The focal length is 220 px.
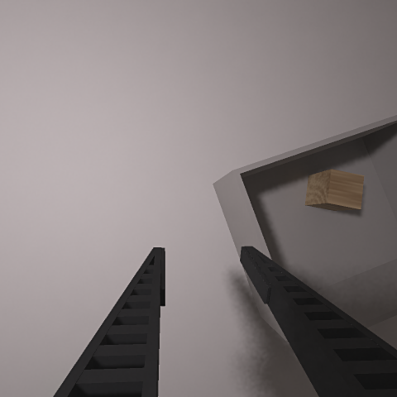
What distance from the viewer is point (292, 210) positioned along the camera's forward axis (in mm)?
271

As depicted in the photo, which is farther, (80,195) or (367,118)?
(367,118)

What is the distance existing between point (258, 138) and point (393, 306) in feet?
0.649

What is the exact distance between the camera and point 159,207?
248mm

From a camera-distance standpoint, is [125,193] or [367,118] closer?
[125,193]

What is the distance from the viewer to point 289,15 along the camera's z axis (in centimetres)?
29.9

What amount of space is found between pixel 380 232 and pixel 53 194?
14.82 inches

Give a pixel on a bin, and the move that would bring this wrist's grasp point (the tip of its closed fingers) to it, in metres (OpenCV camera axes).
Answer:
(348, 246), offset (0.168, 0.026, 0.158)

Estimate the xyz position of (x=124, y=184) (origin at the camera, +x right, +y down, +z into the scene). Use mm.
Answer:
(-84, -16, 243)

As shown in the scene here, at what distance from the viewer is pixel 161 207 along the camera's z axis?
0.814 feet

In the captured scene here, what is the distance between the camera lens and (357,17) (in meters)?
0.315

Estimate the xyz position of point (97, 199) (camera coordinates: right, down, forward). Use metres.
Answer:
(-0.112, 0.001, 0.237)

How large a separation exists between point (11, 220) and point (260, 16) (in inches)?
15.00

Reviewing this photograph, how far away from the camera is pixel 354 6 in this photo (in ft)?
1.037

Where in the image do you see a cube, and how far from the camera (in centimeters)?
(335, 190), 24.2 centimeters

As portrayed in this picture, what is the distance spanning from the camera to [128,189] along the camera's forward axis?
243 mm

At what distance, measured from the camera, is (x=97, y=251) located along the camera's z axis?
0.232 metres

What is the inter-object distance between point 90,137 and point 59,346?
0.224 m
